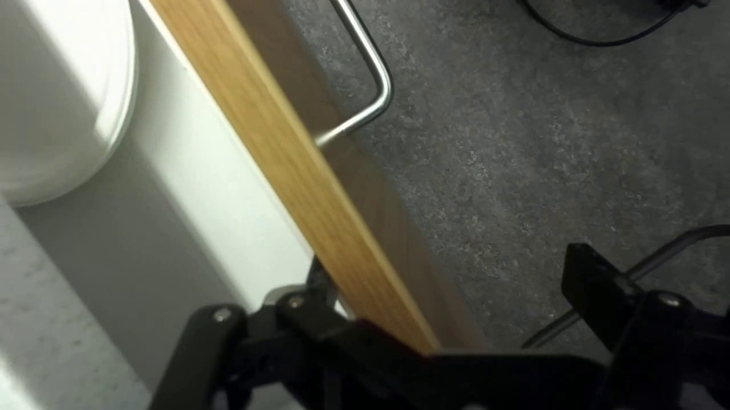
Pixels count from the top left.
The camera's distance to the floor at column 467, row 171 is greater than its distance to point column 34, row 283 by thirty-one inches.
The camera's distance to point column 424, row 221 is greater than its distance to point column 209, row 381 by thirty-four inches.
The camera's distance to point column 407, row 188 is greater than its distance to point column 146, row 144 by twenty-nine inches.
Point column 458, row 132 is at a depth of thirty-five inches.
